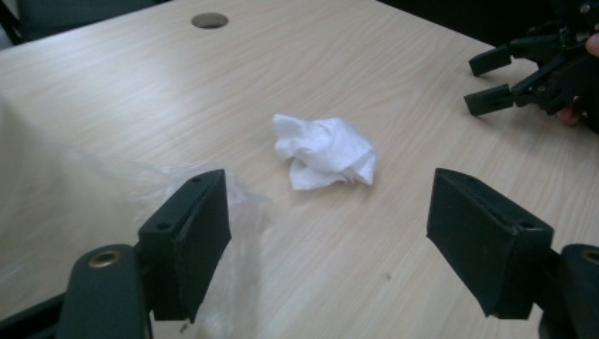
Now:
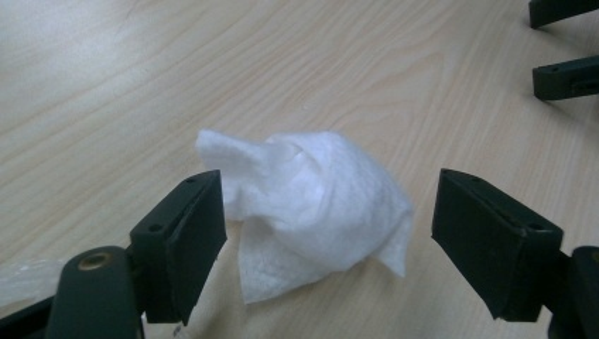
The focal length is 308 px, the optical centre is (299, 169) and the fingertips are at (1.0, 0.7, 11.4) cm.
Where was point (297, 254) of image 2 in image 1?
[318, 170]
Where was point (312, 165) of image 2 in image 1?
[326, 132]
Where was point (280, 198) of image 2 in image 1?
[310, 141]
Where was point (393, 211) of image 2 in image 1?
[363, 148]
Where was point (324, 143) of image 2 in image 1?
[332, 122]
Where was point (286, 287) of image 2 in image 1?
[313, 187]
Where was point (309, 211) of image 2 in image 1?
[324, 144]
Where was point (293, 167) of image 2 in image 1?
[317, 129]
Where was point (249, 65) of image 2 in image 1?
[293, 96]
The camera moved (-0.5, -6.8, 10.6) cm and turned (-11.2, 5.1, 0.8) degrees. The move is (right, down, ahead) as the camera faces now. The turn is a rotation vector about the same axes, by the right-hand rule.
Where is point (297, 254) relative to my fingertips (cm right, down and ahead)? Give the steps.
Same point in image 1: (318, 170)
Lens distortion: small
Without the rotation = (318, 170) rotated by (11.2, -5.1, -0.8) degrees = (290, 109)
Parallax in y = 109 − 254 = -145 px
Pixels from centre = 109 − 169 = -60 px
Depth = (focal length × move down − pixels from centre × move ahead) / parallax = (308 × (-6.8) − (-60) × 10.6) / (-145) = (-2094.4 − (-636)) / (-145) = -1458.4 / (-145) = 10.1 cm
Right of the camera = (x − centre x) × depth / focal length = (297 − 299) × 10.1 / 308 = -0.1 cm
Down from the camera = (y − centre y) × depth / focal length = (254 − 169) × 10.1 / 308 = 2.8 cm
Offset = (right, down, depth) − fingertips = (-0.1, 2.8, 10.1) − (1.0, 0.7, 11.4) = (-1.1, 2.1, -1.3) cm
Between the fingers? maybe
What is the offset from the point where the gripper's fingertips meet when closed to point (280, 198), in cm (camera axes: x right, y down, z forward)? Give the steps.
Same point in image 1: (310, 141)
Lens distortion: small
Without the rotation = (310, 141) rotated by (11.2, -5.1, -0.8) degrees = (282, 78)
Parallax in y = 78 − 198 = -120 px
Pixels from centre = 78 − 169 = -91 px
Depth = (focal length × move down − pixels from centre × move ahead) / parallax = (308 × (-6.8) − (-91) × 10.6) / (-120) = (-2094.4 − (-964.6)) / (-120) = -1129.8 / (-120) = 9.4 cm
Right of the camera = (x − centre x) × depth / focal length = (280 − 299) × 9.4 / 308 = -0.6 cm
Down from the camera = (y − centre y) × depth / focal length = (198 − 169) × 9.4 / 308 = 0.9 cm
Offset = (right, down, depth) − fingertips = (-0.6, 0.9, 9.4) − (1.0, 0.7, 11.4) = (-1.6, 0.2, -2.0) cm
Between the fingers? yes
